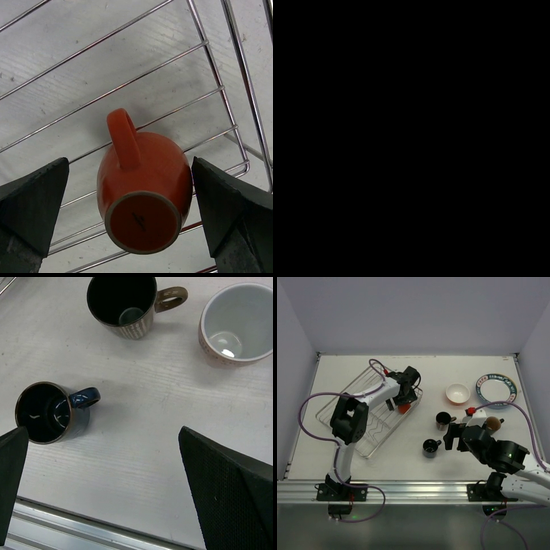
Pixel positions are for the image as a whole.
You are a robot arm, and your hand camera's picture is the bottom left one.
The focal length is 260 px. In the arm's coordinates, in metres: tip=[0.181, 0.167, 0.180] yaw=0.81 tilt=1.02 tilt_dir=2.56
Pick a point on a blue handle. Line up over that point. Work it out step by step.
Blue handle: at (85, 397)
Going straight down, the gripper lands at: (140, 427)
Gap right in the picture ≈ -0.045 m
Gap up in the picture ≈ 0.029 m
Picture right, in the arm's axes = (cos(yaw), sin(yaw)) = (cos(0.81), sin(0.81)) = (0.689, 0.724)
Picture up, in the arm's axes = (-sin(yaw), cos(yaw)) = (-0.724, 0.689)
Move = gap right * picture right + gap up * picture up = -0.045 * (0.689, 0.724) + 0.029 * (-0.724, 0.689) = (-0.052, -0.013) m
Target = tip + move = (0.181, 0.167) + (-0.052, -0.013) = (0.129, 0.154) m
Distance to move = sqrt((-0.052)^2 + (-0.013)^2) = 0.054 m
Lined up already (within 0.02 m)? 0.054 >= 0.02, so no
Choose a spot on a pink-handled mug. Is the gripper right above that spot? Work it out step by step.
Pink-handled mug: at (244, 323)
Going straight down, the gripper lands at: (140, 427)
Gap right in the picture ≈ 0.110 m
Gap up in the picture ≈ 0.102 m
Picture right, in the arm's axes = (cos(yaw), sin(yaw)) = (cos(0.81), sin(0.81)) = (0.689, 0.724)
Picture up, in the arm's axes = (-sin(yaw), cos(yaw)) = (-0.724, 0.689)
Move = gap right * picture right + gap up * picture up = 0.110 * (0.689, 0.724) + 0.102 * (-0.724, 0.689) = (0.002, 0.150) m
Target = tip + move = (0.181, 0.167) + (0.002, 0.150) = (0.183, 0.317) m
Distance to move = sqrt(0.002^2 + 0.150^2) = 0.150 m
Lined up (within 0.02 m)? 0.150 >= 0.02, so no
